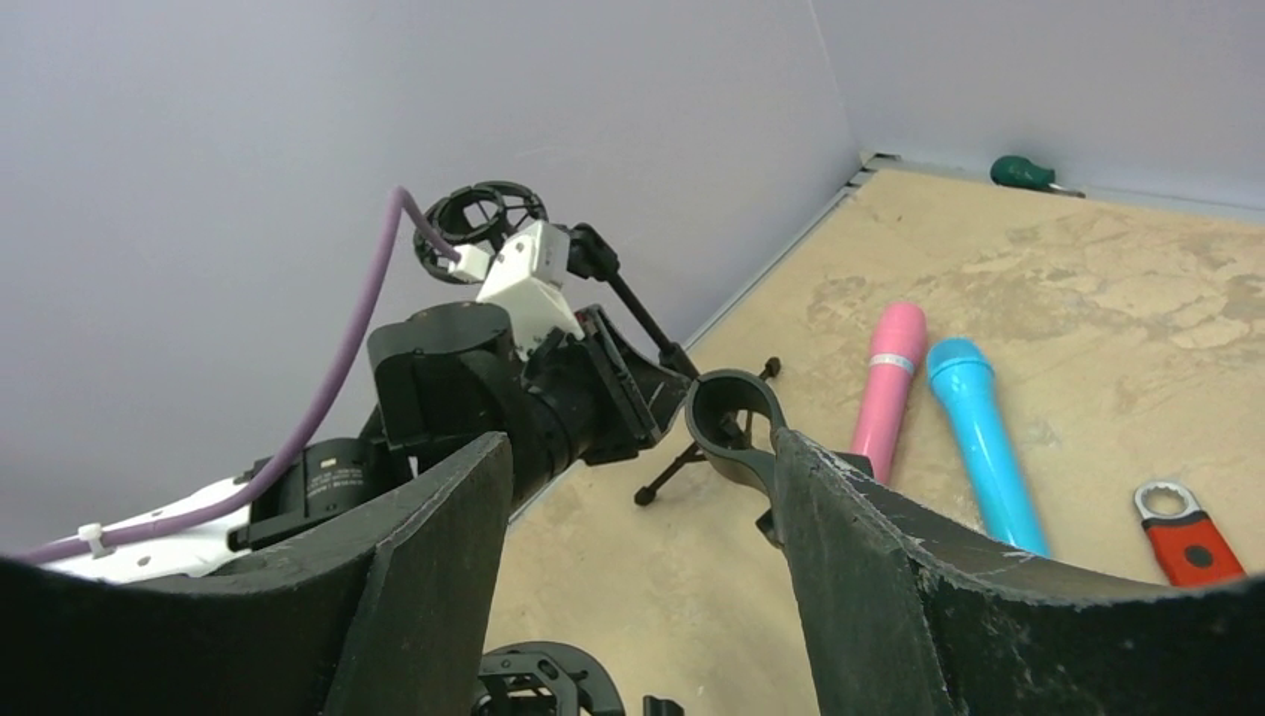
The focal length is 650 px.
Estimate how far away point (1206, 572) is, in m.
0.364
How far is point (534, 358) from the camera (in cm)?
39.9
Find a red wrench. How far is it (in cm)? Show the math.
Location: (1185, 537)
Endpoints: (1155, 554), (1210, 519)
Size in pixels = sqrt((1210 - 1155)^2 + (554 - 519)^2) = 65 px
Physical size: about 3.8 cm
Distance = focal length * physical size / size in pixels = 650 * 3.8 / 65 = 38.0 cm
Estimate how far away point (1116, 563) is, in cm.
40.1
